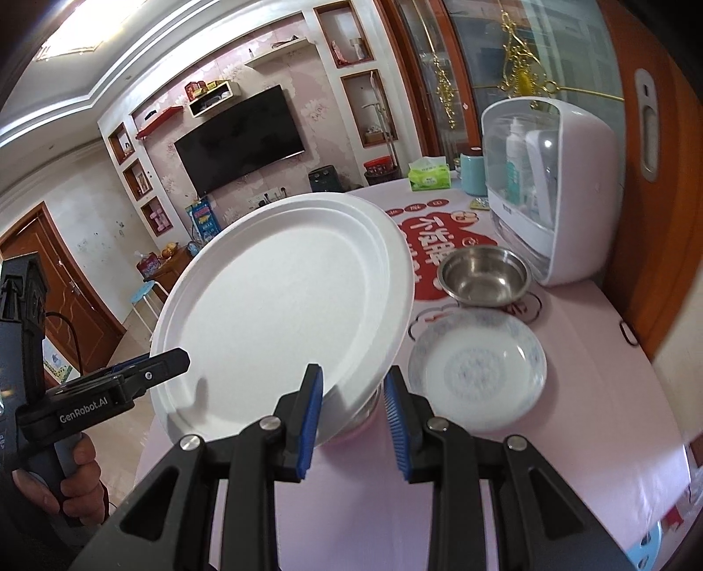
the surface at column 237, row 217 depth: 2285 millimeters.
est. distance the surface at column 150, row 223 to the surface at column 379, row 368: 3054 millimeters.
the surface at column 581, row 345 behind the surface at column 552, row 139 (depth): 45 millimeters.
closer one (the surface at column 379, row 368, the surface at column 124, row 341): The surface at column 379, row 368.
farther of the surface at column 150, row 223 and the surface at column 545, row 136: The surface at column 150, row 223.
